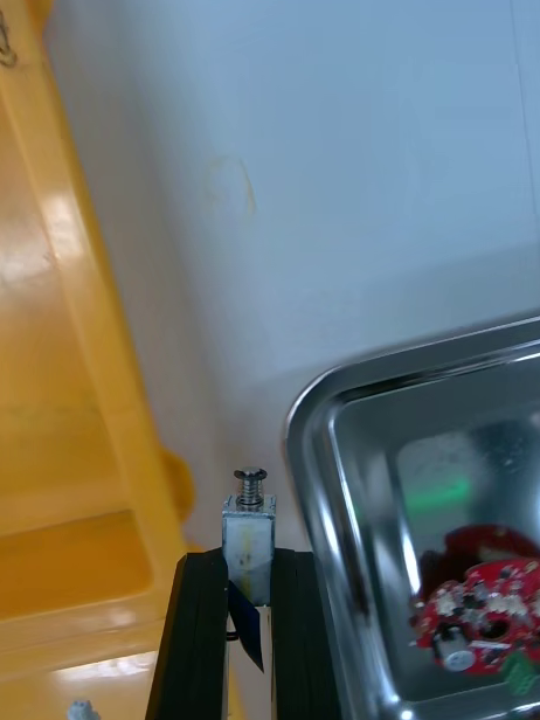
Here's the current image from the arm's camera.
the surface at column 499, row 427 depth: 0.249 meters
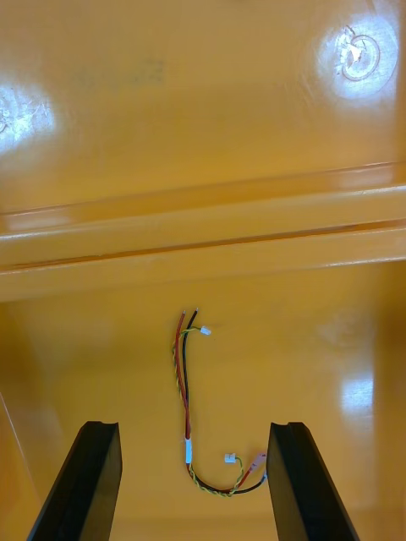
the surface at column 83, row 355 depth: 0.238 meters
